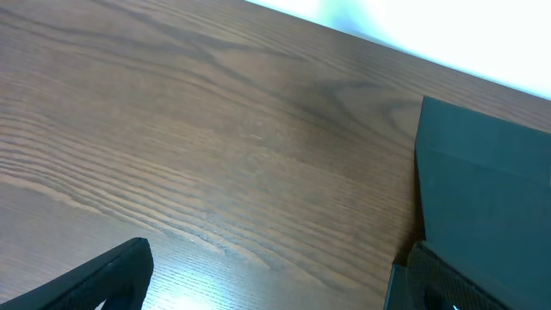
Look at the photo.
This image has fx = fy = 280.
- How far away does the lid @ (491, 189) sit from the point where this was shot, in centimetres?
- 36.9 cm.
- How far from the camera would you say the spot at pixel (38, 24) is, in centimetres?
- 39.2 cm.
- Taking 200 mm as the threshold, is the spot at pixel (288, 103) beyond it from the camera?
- Yep.
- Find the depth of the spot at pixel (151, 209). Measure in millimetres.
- 351 mm.
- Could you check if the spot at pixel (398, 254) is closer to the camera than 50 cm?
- Yep.
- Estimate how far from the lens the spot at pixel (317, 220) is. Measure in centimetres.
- 36.3 cm.
